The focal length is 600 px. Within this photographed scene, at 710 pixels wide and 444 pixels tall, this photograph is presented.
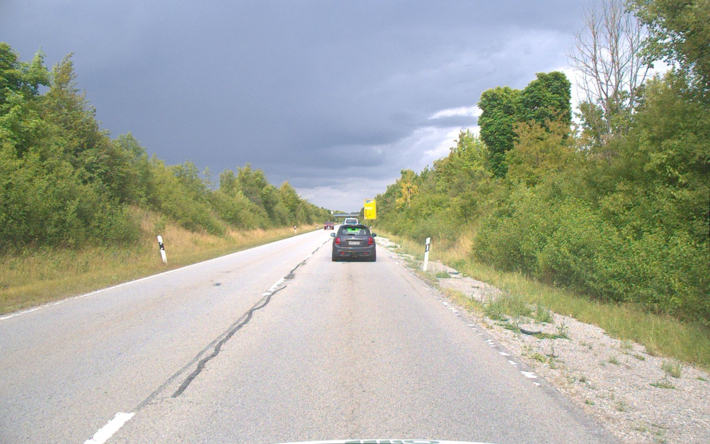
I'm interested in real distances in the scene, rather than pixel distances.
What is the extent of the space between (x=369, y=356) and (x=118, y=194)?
23.1 meters

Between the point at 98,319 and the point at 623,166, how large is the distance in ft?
46.1

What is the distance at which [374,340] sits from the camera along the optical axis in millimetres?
7783

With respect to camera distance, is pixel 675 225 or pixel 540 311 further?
pixel 675 225

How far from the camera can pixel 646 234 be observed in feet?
39.5

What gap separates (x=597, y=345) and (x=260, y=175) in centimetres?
7216

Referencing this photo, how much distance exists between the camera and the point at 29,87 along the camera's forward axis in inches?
870

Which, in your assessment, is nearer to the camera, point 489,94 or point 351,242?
point 351,242

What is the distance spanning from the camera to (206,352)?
6915 mm

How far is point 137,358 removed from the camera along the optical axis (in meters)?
6.46

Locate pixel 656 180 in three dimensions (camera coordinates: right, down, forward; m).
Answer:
(6.41, -0.77, 12.91)

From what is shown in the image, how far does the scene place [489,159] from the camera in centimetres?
4110

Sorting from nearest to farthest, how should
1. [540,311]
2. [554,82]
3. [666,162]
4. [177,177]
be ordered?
[540,311], [666,162], [554,82], [177,177]

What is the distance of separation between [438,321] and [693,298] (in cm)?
414

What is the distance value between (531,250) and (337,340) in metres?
10.5

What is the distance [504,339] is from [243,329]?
3.59 meters

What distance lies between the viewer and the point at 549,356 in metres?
6.72

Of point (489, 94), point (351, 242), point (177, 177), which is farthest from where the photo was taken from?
point (177, 177)

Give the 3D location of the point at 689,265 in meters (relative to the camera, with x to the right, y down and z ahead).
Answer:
(5.91, 0.80, 10.75)

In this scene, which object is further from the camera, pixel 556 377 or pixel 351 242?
pixel 351 242

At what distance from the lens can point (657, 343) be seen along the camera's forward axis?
7777 mm

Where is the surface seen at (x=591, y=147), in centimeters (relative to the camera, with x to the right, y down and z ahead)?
(823, -240, 2130)

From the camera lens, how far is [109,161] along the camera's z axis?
26644 millimetres
